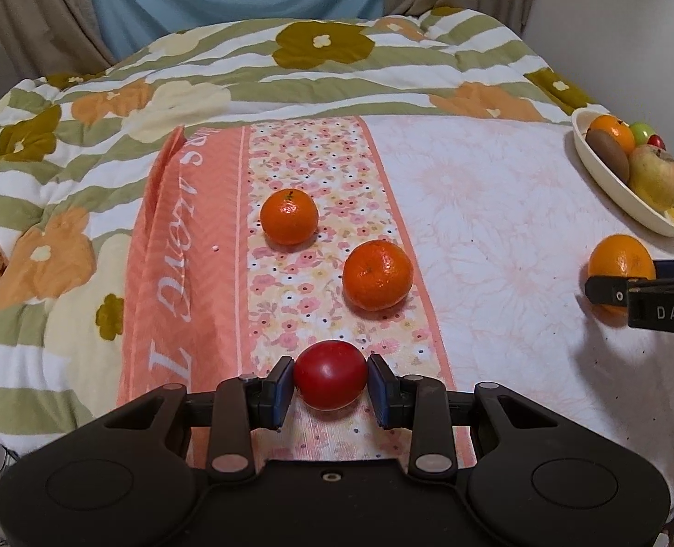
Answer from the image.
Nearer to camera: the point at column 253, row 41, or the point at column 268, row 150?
point at column 268, row 150
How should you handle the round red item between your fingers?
Grip it gently to avoid squashing it.
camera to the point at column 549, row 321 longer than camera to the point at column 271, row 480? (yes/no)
Yes.
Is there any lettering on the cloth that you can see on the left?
Yes, there is white lettering on the cloth.
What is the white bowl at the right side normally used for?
It is normally used for holding or serving food.
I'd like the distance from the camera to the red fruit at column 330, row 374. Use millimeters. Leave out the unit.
132
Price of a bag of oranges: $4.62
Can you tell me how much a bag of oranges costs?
$4.62 a bag
